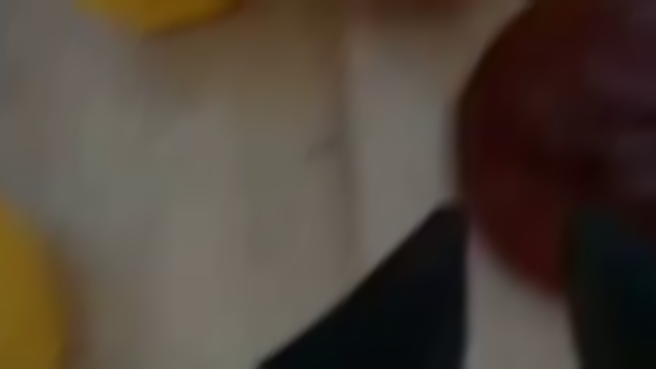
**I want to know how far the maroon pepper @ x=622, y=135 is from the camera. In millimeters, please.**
approximately 120mm

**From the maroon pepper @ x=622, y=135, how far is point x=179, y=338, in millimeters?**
approximately 139mm

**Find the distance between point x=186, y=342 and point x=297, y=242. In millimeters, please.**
approximately 41mm

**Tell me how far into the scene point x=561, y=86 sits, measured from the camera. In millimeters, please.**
approximately 124mm

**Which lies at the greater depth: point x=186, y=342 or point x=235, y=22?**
point x=235, y=22

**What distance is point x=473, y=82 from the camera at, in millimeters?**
approximately 139mm

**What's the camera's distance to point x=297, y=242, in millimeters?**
approximately 208mm

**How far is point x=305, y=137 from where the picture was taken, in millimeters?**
approximately 218mm

